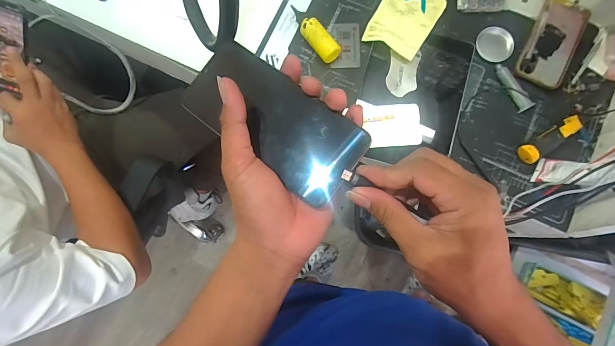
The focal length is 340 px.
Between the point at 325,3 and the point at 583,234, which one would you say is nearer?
the point at 583,234

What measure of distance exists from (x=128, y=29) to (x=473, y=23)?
73.2 cm

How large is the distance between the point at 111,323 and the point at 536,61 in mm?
1541

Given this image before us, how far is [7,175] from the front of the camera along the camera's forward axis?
56.8 cm

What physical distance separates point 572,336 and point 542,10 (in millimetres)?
866

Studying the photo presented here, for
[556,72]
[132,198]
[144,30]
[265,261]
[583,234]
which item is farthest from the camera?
[144,30]

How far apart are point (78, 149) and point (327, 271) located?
34.92 inches

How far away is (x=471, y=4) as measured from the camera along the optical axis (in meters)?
0.60

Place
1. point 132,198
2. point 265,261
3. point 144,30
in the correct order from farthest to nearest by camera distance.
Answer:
point 144,30 > point 132,198 > point 265,261

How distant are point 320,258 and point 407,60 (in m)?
0.83

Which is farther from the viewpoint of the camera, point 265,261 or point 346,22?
point 346,22

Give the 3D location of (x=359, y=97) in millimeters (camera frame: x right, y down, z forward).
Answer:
(91, -133, 598)

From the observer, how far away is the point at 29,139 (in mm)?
578

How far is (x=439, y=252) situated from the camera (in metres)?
0.23

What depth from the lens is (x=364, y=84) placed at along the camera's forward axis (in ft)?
1.96

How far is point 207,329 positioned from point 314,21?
50.4 cm

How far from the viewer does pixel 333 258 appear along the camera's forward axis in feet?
4.10

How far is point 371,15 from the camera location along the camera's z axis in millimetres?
619

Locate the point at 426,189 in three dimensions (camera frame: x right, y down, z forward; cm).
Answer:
(8.2, 1.1, 23.5)

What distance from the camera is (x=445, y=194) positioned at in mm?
229

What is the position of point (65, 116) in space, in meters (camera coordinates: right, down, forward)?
(-0.429, -0.099, 0.603)

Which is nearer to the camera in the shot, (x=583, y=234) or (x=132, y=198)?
(x=583, y=234)

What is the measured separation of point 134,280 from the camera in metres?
0.59
